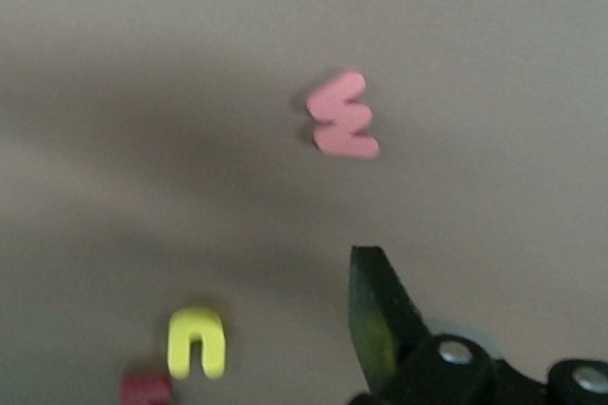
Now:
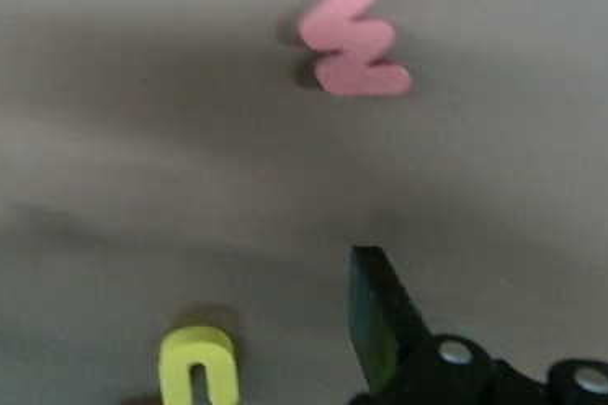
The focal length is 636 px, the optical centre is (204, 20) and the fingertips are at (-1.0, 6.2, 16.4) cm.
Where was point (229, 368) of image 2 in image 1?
[221, 346]
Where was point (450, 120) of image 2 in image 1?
[408, 179]
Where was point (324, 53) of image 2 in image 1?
[322, 122]
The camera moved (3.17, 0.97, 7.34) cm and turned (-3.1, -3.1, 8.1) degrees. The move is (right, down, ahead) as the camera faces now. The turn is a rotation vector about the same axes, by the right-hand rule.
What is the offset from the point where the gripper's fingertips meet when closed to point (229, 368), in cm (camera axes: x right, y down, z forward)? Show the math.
Same point in image 1: (221, 346)
Lens distortion: small
Without the rotation = (221, 346) rotated by (3.1, 3.1, -8.1) degrees = (297, 297)
Disparity in y = 297 - 368 = -71 px
Pixels from centre = 297 - 20 = 277 px
Depth = (focal length · move down - pixels from centre · move ahead) / disparity = (636 · 0.97 - 277 · 7.34) / (-71) = (616.92 - 2033.18) / (-71) = -1416.26 / (-71) = 19.9 cm
Right of the camera = (x - centre x) · depth / focal length = (229 - 204) · 19.9 / 636 = 0.8 cm
Down from the camera = (y - centre y) · depth / focal length = (368 - 20) · 19.9 / 636 = 10.9 cm
From the fingertips = (right, down, depth) - fingertips = (0.8, 10.9, 19.9) - (-1.0, 6.2, 16.4) = (1.8, 4.7, 3.5) cm
Between the fingers? no
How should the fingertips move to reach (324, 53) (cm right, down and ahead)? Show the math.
Same point in image 1: (322, 122)
Lens distortion: small
Without the rotation = (322, 122) rotated by (3.1, 3.1, -8.1) degrees = (368, 68)
Disparity in x = 368 - 324 = 44 px
Pixels from centre = 368 - 204 = 164 px
Depth = (focal length · move right - pixels from centre · move ahead) / disparity = (636 · 3.17 - 164 · 7.34) / 44 = (2016.12 - 1203.76) / 44 = 812.36 / 44 = 18.5 cm
Right of the camera = (x - centre x) · depth / focal length = (324 - 204) · 18.5 / 636 = 3.5 cm
Down from the camera = (y - centre y) · depth / focal length = (53 - 20) · 18.5 / 636 = 1.0 cm
From the fingertips = (right, down, depth) - fingertips = (3.5, 1.0, 18.5) - (-1.0, 6.2, 16.4) = (4.5, -5.2, 2.1) cm
Between the fingers? no
